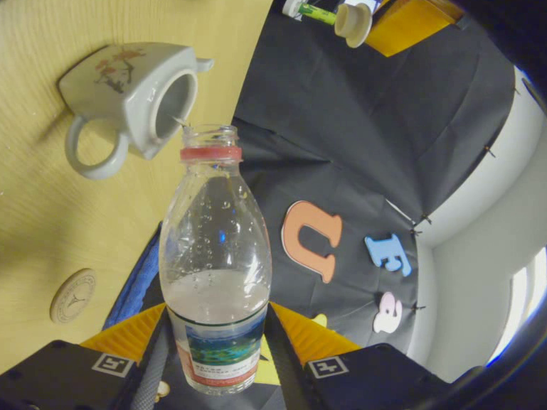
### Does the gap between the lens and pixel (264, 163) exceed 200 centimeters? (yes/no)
no

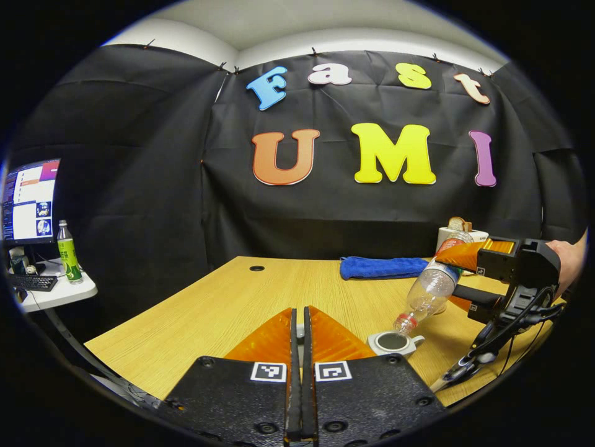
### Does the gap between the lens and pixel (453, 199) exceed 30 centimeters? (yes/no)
yes

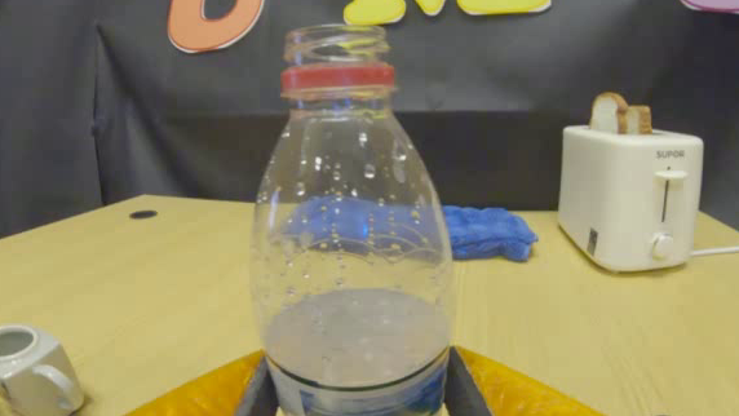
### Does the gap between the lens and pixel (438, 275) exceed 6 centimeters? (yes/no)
yes

